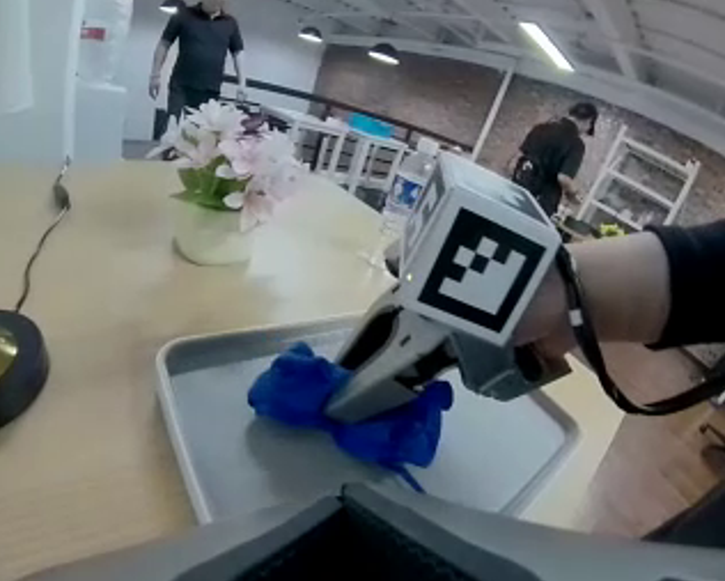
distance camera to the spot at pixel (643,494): 135.7 centimeters.
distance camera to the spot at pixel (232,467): 21.4 centimeters.
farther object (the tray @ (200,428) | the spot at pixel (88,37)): The spot at pixel (88,37).
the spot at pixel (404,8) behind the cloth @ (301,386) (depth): 429.0 centimeters.
